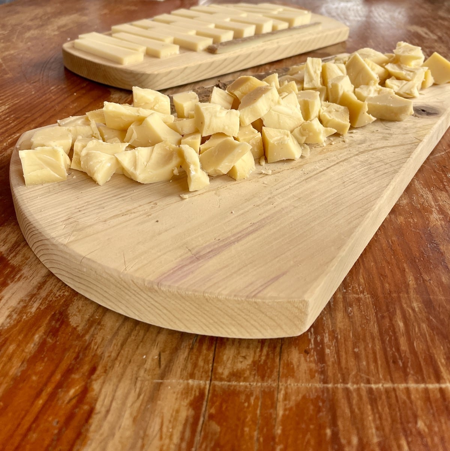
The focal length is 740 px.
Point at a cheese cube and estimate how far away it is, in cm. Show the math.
Location: (44, 165)
Edges: (21, 166), (70, 163)
Span in pixels = sqrt((70 - 21)^2 + (166 - 163)^2) = 49 px
Physical span ≈ 2.8 cm
Depth = focal length * physical span / span in pixels = 740 * 2.8 / 49 = 42.3 cm
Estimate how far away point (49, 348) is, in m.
0.365
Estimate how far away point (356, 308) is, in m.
0.382
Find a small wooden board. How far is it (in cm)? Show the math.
Location: (200, 61)
Edges: (71, 70), (346, 36)
Span in pixels = sqrt((346 - 71)^2 + (70 - 36)^2) = 277 px
Physical span ≈ 21.8 cm
Depth = focal length * physical span / span in pixels = 740 * 21.8 / 277 = 58.2 cm
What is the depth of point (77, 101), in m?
0.551
